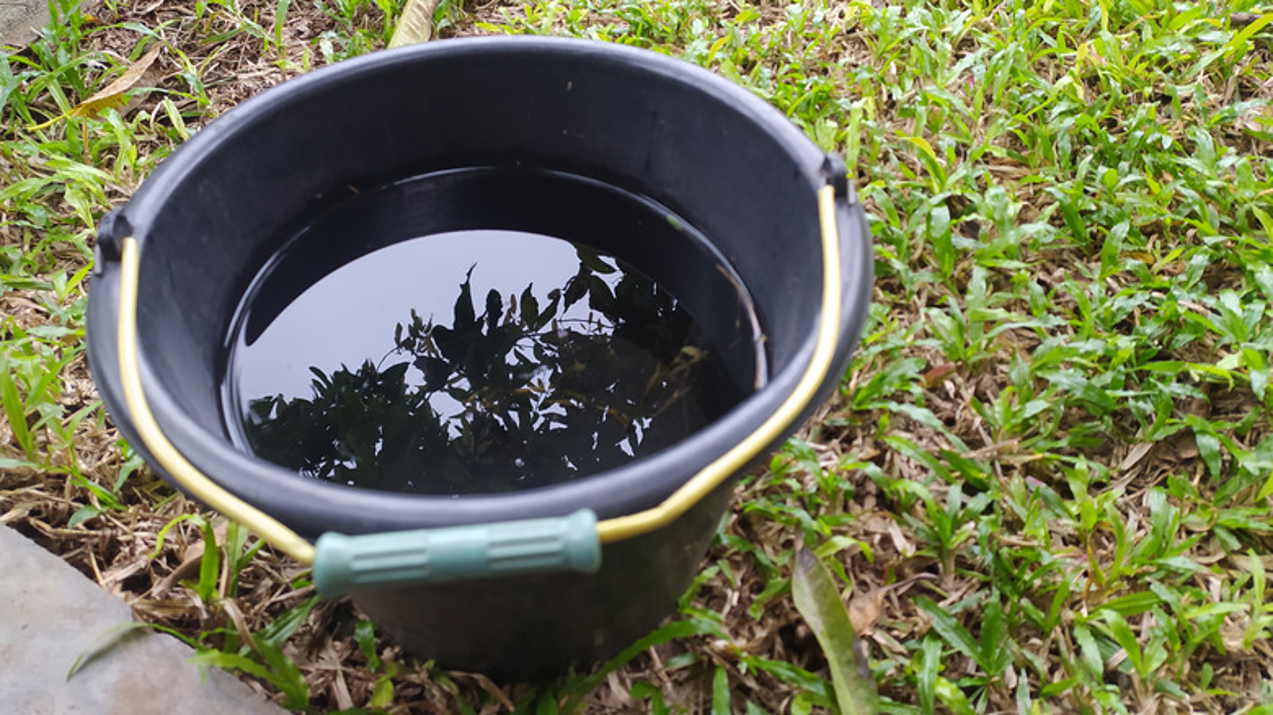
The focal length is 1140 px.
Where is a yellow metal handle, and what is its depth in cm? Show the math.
Position in the image: (774, 420)
Edge pixels: (617, 541), (833, 188)
Apparent size = sqrt((833 - 617)**2 + (541 - 188)**2) = 414 px
True size ~ 14.5 cm
Distance from the camera = focal length * true size / apparent size = 1140 * 14.5 / 414 = 39.9 cm
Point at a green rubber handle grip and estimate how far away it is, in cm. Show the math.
Position in the image: (457, 552)
Edge pixels: (314, 565), (598, 539)
Apparent size = sqrt((598 - 314)**2 + (565 - 539)**2) = 285 px
True size ~ 9.2 cm
Distance from the camera = focal length * true size / apparent size = 1140 * 9.2 / 285 = 36.8 cm
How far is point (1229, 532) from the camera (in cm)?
59.4
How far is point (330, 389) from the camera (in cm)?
59.7
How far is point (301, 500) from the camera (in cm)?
38.8
